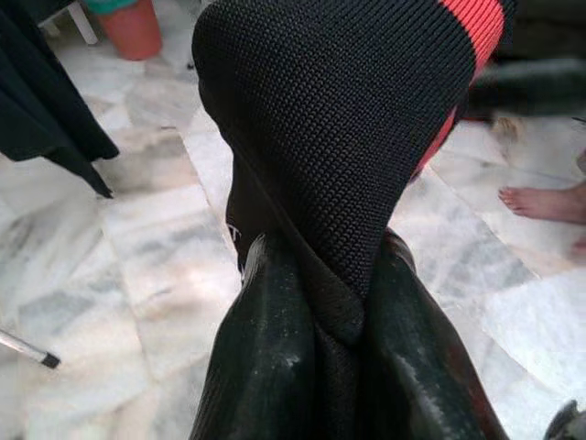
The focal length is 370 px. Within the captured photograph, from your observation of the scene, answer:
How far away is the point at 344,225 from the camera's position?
61 mm

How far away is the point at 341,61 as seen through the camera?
0.201 feet

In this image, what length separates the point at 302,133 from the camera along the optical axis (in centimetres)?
6.1

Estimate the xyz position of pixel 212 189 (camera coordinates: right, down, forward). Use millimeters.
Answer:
(-247, -86, 1074)

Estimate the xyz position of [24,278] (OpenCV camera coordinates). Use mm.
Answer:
(-718, 156, 958)

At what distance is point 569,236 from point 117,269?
1170 millimetres

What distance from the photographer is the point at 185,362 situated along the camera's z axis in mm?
813

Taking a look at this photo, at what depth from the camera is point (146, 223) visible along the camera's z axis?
3.354ft

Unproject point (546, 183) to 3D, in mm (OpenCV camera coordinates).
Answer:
(707, -100, 1041)

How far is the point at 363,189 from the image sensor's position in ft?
0.200

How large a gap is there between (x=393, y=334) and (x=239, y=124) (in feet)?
0.151

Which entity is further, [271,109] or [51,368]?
[51,368]

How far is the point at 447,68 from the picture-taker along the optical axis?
0.065m

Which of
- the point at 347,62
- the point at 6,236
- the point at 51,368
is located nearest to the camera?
the point at 347,62

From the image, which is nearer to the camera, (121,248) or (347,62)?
(347,62)

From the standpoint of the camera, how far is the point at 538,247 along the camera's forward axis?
0.936m

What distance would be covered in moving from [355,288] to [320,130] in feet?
0.089

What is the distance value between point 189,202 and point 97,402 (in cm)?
53.1

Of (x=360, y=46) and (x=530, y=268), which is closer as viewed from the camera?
(x=360, y=46)

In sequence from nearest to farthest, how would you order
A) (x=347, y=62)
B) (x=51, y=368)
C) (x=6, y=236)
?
(x=347, y=62), (x=51, y=368), (x=6, y=236)

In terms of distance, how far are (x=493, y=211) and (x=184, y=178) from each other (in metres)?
0.887

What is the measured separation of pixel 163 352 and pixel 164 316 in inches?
3.27

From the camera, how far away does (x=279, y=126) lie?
0.063 metres
